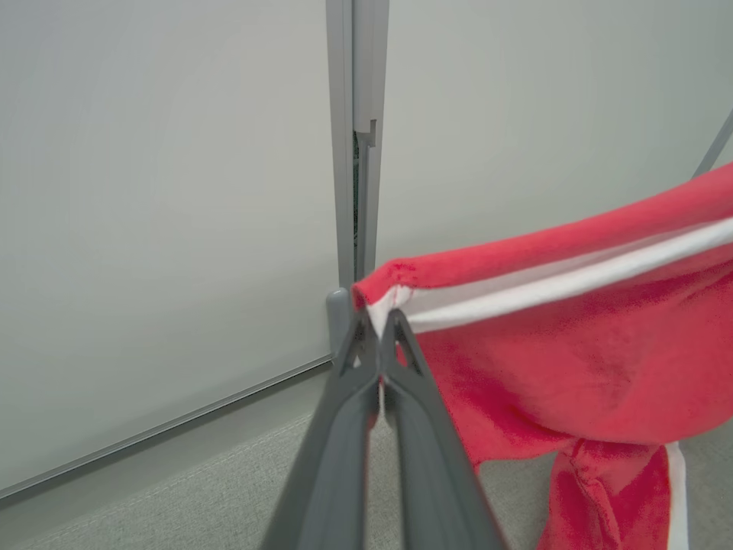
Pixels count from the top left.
<question>What's nearer the camera in this picture, the surface at 527,40 or the surface at 27,318?</question>
<answer>The surface at 27,318.</answer>
<question>How far is the surface at 523,162 from me, looking through this camera?</question>
<answer>~67.0 cm.</answer>
<question>How far back from the lens is the surface at 1,353?</question>
<answer>~40.7 cm.</answer>
<question>Estimate the distance from the camera to the surface at 157,101.</question>
<answer>~35.7 cm.</answer>
<question>What's the camera depth reading for the surface at 58,270?</question>
<answer>~39.3 cm.</answer>
<question>What depth would a depth sensor at the camera report for the surface at 346,116?</question>
<answer>~46.1 cm.</answer>
